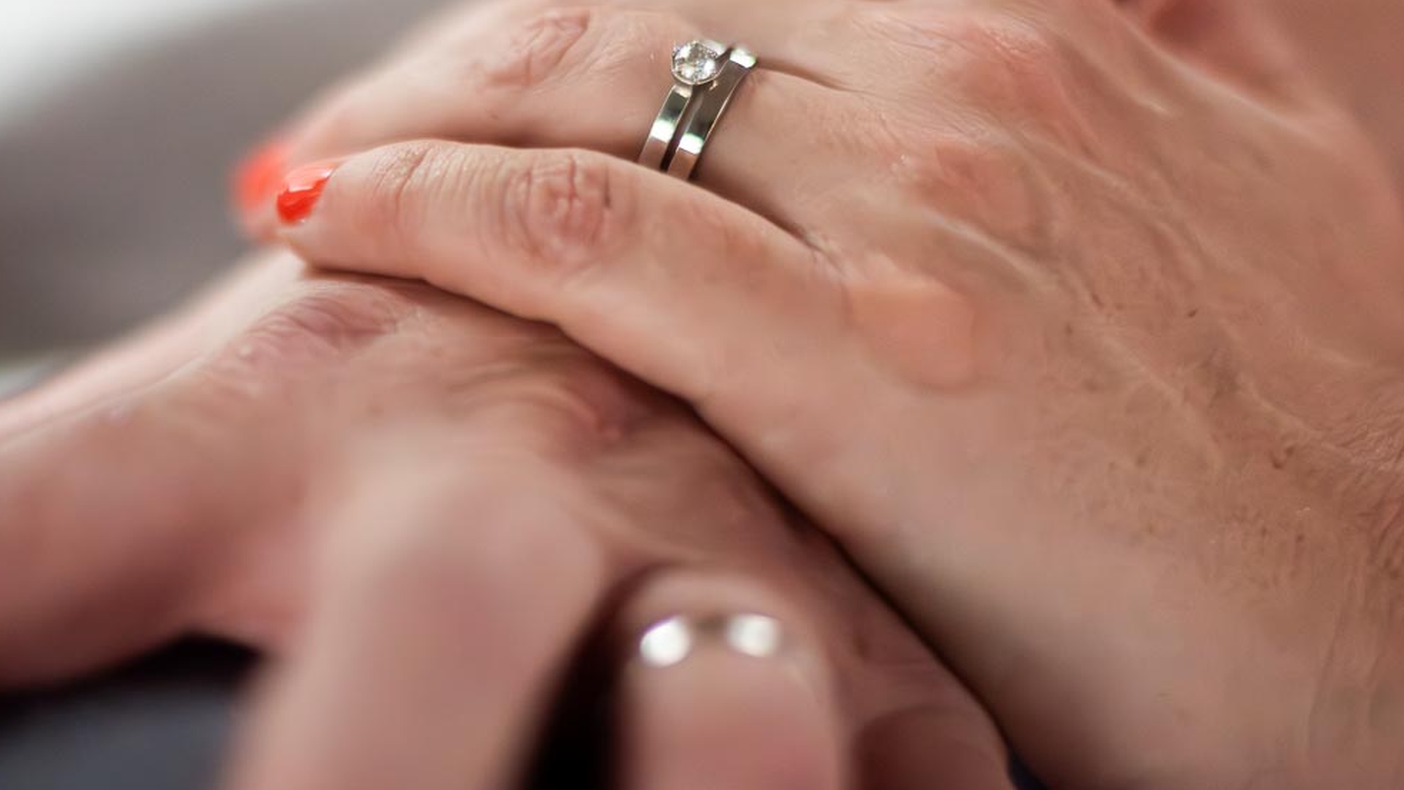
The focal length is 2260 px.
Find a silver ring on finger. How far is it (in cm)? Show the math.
Location: (710, 635)
Opposite edges: (636, 643), (784, 630)
Size in the image = √((784 - 636)² + (643 - 630)²) = 149 px
Actual size ≈ 1.9 cm
Distance from the camera = focal length · actual size / size in the image = 2260 · 1.9 / 149 = 28.8 cm
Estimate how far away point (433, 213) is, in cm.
34.2
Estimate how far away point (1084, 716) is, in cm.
33.4
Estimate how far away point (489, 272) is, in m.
0.336
